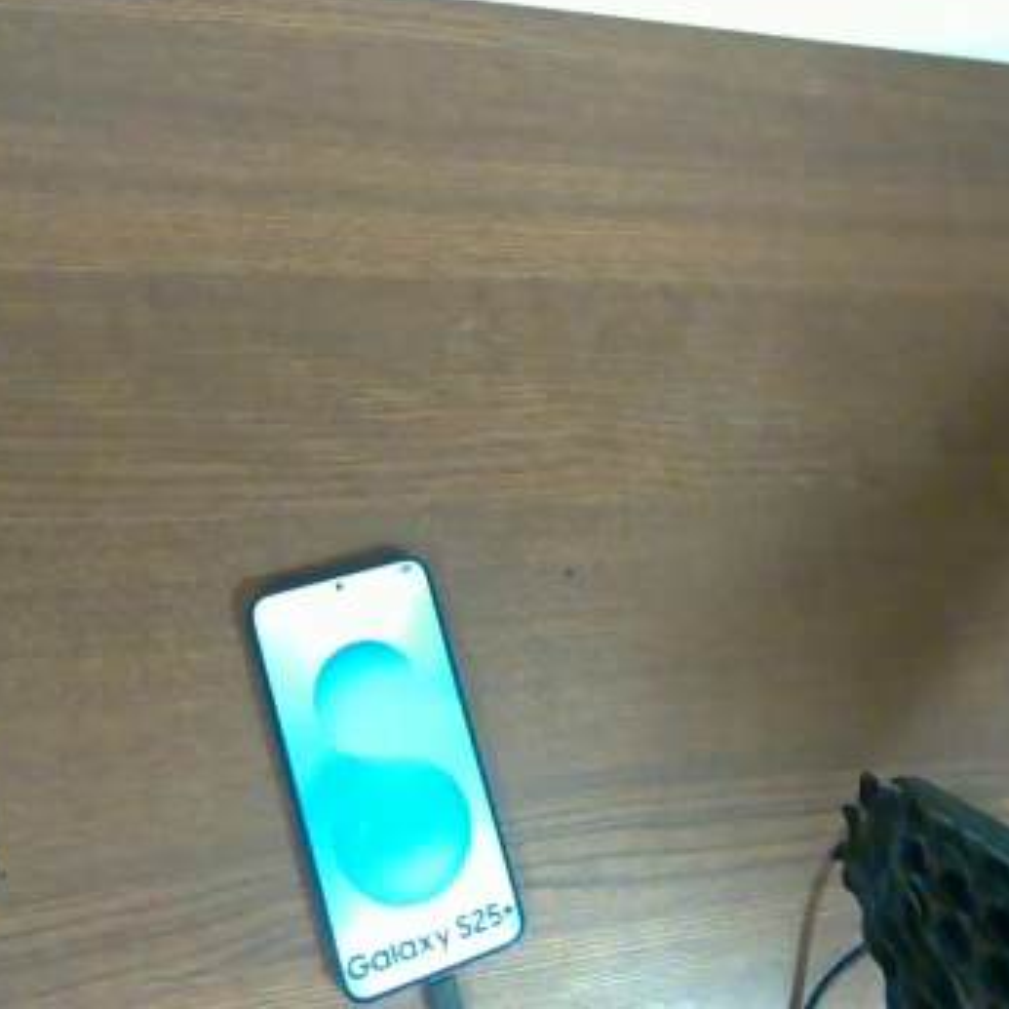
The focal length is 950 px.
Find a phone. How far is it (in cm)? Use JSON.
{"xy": [402, 832], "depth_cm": 36.9}
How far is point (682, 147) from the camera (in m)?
0.484
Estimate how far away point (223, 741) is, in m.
0.366
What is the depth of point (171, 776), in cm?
35.9
